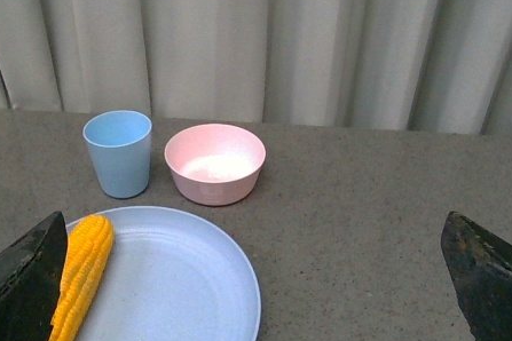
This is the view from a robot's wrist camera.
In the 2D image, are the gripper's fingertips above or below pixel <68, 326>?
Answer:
The gripper's fingertips appear above pixel <68, 326> in the 2D image.
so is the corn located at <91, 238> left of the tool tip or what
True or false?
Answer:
true
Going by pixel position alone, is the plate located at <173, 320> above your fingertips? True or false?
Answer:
False.
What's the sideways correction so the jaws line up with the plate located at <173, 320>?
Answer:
I'd say 3.8cm to the left.
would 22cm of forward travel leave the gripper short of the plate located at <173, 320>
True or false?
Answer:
false
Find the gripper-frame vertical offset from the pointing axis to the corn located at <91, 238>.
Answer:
Go 23.6cm down.
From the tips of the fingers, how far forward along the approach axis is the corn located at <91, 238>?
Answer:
About 23.5cm.
